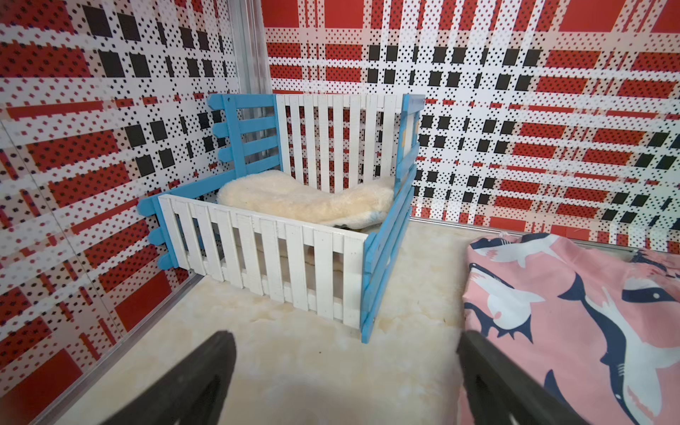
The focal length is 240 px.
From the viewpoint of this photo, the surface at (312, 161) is 48.8 centimeters away.
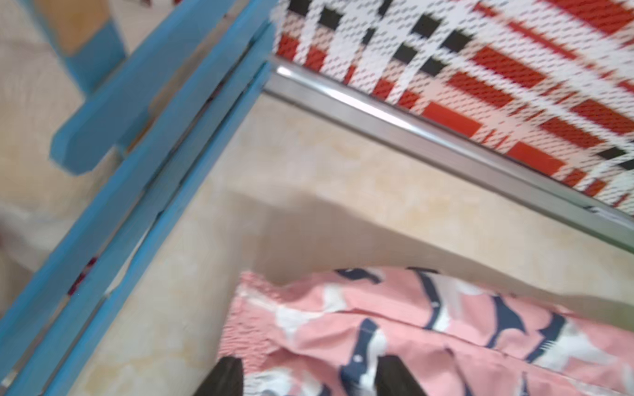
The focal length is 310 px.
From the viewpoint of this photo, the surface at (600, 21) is 23.7 centimeters away.
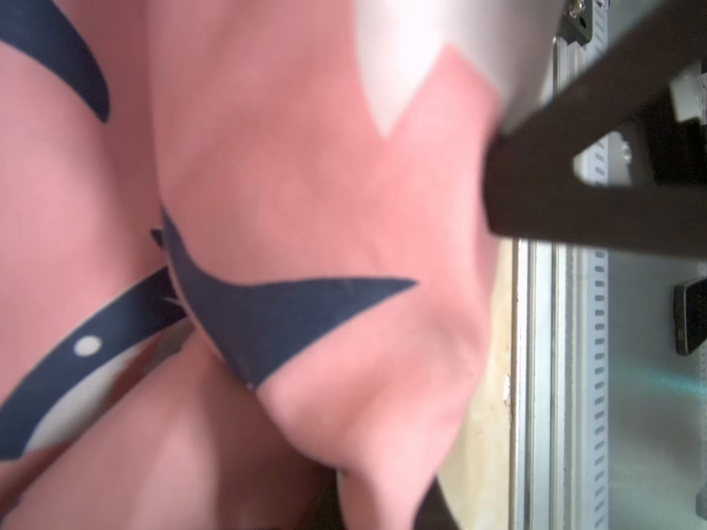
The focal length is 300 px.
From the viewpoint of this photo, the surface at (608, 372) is 23.6 centimeters away.
